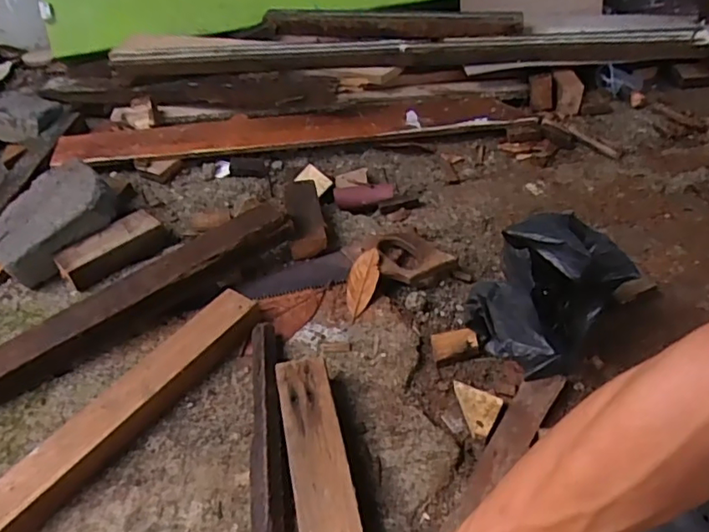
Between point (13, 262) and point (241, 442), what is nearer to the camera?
point (241, 442)

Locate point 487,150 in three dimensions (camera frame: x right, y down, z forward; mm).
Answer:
(240, -210, 1011)

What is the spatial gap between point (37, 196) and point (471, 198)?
684mm

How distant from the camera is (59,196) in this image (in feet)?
2.825

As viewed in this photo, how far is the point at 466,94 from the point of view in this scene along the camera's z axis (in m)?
1.088

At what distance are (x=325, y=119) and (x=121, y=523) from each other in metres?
0.726

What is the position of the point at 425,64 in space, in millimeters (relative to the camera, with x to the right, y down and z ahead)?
(139, -391, 1084)

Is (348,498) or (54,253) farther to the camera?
(54,253)

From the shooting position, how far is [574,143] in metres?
0.999

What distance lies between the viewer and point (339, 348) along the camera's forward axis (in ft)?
2.375

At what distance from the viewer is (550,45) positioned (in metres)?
1.066

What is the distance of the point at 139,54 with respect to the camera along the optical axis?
1.065 m

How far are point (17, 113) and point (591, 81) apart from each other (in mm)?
1118

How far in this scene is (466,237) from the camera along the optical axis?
862 millimetres

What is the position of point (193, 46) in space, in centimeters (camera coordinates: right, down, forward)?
(-30.7, -41.9, 106.4)

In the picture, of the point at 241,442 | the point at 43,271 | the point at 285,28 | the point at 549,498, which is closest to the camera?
the point at 549,498

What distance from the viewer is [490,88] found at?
1091 mm

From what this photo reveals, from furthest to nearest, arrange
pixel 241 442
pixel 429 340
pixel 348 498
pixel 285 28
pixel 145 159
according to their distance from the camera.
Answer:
1. pixel 285 28
2. pixel 145 159
3. pixel 429 340
4. pixel 241 442
5. pixel 348 498

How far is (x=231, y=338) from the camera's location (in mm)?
730

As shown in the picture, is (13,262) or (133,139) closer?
(13,262)

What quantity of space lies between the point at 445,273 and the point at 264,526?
0.418 metres

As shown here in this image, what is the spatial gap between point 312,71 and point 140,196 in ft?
1.268

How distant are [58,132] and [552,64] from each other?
967mm
